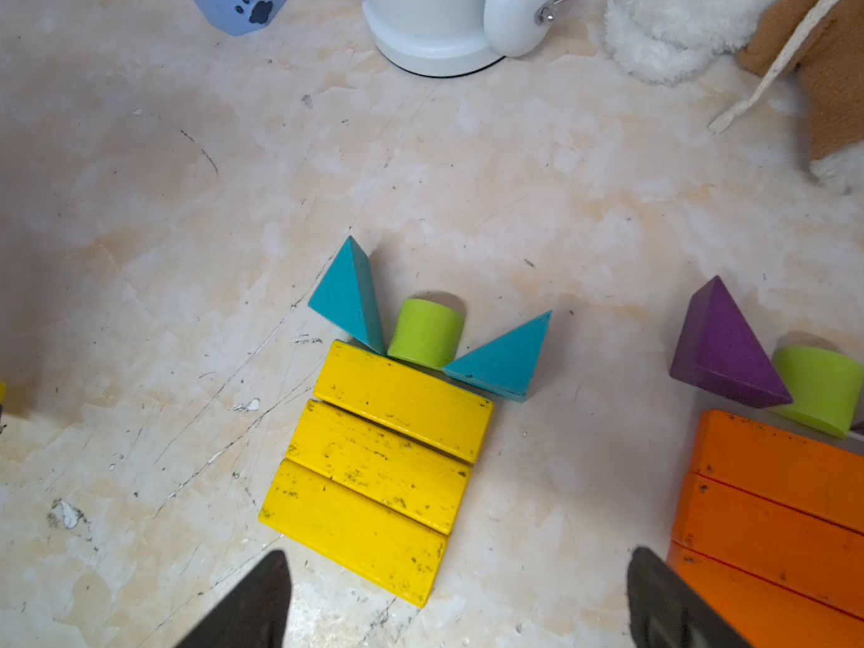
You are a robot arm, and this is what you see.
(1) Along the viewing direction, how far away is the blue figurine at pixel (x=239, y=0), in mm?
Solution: about 275mm
